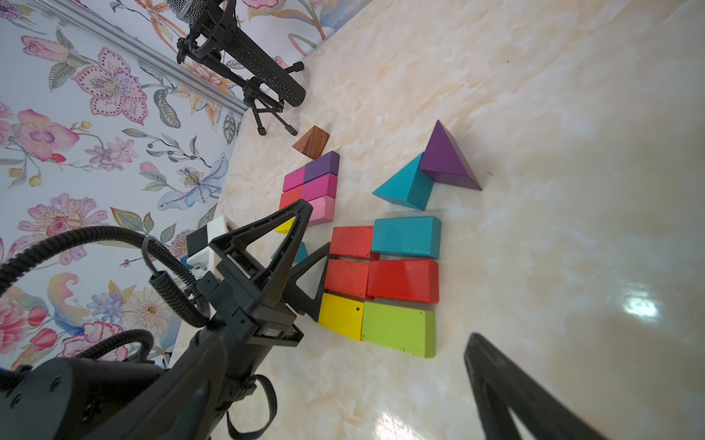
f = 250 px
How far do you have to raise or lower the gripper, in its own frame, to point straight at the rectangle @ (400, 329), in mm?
In the gripper frame, the vertical correction needed to align with the rectangle @ (400, 329) is 73 millimeters down.
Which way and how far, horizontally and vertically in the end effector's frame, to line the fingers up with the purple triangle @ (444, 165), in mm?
To line the gripper up with the purple triangle @ (444, 165) in its own frame, it should move 74 millimeters right and 33 millimeters up.
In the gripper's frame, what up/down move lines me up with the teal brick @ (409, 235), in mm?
For the arm to point straight at the teal brick @ (409, 235), its up/down shift in the gripper frame is 21 millimeters down.
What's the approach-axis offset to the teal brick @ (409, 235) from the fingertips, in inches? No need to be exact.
4 inches.
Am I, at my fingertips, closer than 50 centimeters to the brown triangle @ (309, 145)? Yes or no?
yes
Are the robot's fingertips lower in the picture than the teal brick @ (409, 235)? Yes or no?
Yes.
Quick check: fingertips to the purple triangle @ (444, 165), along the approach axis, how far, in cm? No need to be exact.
About 12 centimeters.
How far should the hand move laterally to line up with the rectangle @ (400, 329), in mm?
42 millimeters right to line up with the rectangle @ (400, 329).
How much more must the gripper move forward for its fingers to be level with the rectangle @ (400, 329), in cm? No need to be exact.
7 centimeters along the approach axis.
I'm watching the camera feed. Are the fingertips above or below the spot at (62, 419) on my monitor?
The fingertips appear above the spot at (62, 419) in the shot.
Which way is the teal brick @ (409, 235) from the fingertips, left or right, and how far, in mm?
Looks like 53 millimeters right.
